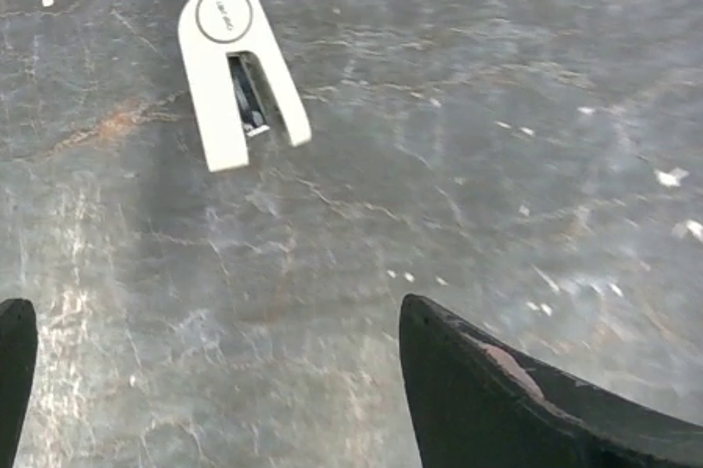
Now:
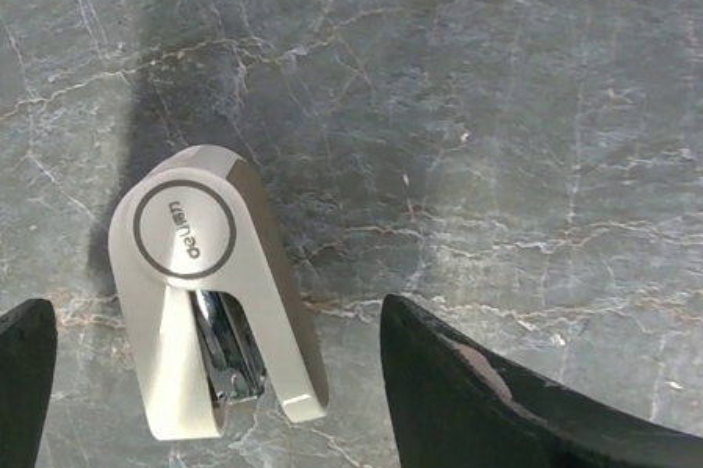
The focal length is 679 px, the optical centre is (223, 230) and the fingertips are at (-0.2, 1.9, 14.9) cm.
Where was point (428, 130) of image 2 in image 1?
out of view
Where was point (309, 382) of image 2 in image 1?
[301, 115]
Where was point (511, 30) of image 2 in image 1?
out of view
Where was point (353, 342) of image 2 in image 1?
[317, 116]
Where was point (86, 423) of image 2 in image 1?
[151, 194]
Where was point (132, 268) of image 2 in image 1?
[195, 44]
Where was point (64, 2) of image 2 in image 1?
out of view
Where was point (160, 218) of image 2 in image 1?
[211, 8]
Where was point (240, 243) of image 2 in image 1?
[255, 21]
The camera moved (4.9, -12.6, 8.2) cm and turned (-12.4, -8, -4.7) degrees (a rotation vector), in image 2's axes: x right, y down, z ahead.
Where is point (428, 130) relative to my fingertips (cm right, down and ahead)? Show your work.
Match in image 1: out of view, so can't triangulate
Depth ≈ 15.1 cm
Right of the camera = (x - centre x) × depth / focal length = (428 - 223) × 15.1 / 679 = 4.6 cm
Down from the camera = (y - centre y) × depth / focal length = (130 - 230) × 15.1 / 679 = -2.2 cm
From the fingertips = (right, down, depth) - fingertips = (4.6, -2.2, 15.1) - (-0.2, 1.9, 14.9) = (4.8, -4.1, 0.2) cm
Is that point where the fingertips would close? no
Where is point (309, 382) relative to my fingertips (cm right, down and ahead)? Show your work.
Match in image 1: (301, 115)
Lens distortion: small
With the camera's turn undone = (301, 115) rotated by (12.4, 8, 4.7) degrees = (424, -39)
Parallax in y = -39 - 382 = -421 px
Pixels from centre = -39 - 230 = -269 px
Depth = (focal length × move down - pixels from centre × move ahead) / parallax = (679 × (-12.6) - (-269) × 8.2) / (-421) = (-8555.4 - (-2205.8)) / (-421) = -6349.6 / (-421) = 15.1 cm
Right of the camera = (x - centre x) × depth / focal length = (309 - 223) × 15.1 / 679 = 1.9 cm
Down from the camera = (y - centre y) × depth / focal length = (382 - 230) × 15.1 / 679 = 3.4 cm
From the fingertips = (right, down, depth) - fingertips = (1.9, 3.4, 15.1) - (-0.2, 1.9, 14.9) = (2.1, 1.5, 0.2) cm
Is that point where the fingertips would close? maybe
